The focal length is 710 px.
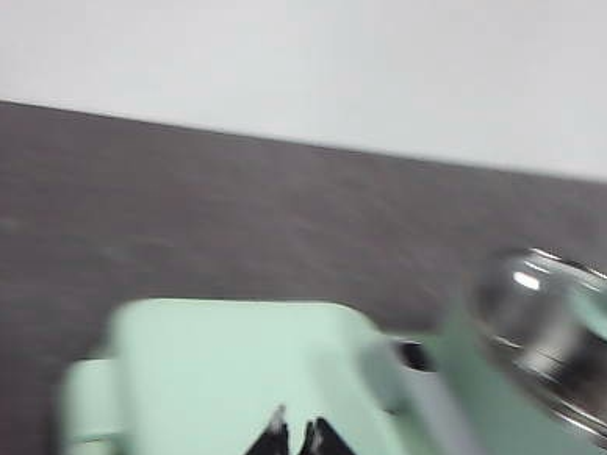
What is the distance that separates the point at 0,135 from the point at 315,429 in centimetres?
59.6

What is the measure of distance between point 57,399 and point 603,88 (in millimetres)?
804

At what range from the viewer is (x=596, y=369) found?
1.356 ft

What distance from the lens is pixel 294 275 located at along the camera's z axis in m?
0.613

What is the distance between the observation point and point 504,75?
0.882 metres

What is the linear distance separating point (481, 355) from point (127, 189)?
37.2 centimetres

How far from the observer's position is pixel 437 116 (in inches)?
34.93

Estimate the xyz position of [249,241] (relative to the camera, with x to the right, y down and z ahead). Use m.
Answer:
(-0.048, 0.013, 0.633)

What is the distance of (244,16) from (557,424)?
0.510m

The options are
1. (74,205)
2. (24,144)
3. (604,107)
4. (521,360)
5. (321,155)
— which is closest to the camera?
(521,360)

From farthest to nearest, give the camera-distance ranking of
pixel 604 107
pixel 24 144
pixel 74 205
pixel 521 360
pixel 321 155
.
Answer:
pixel 604 107 > pixel 321 155 > pixel 24 144 > pixel 74 205 > pixel 521 360

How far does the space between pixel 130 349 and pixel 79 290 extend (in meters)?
0.163

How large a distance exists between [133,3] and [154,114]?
0.121 meters

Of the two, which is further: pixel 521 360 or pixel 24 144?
pixel 24 144

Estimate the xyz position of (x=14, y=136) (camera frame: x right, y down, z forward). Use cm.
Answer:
(-25.9, -8.1, 64.5)

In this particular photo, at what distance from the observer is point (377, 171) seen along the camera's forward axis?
83.6 cm

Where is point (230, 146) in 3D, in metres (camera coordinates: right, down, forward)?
(-0.078, -0.087, 0.769)

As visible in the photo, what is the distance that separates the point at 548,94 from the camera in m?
0.924

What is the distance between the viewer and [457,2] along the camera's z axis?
0.793 metres

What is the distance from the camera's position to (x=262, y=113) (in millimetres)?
798

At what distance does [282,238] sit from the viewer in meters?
0.653

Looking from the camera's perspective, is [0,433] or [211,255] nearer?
[0,433]

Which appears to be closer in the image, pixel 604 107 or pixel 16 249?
pixel 16 249
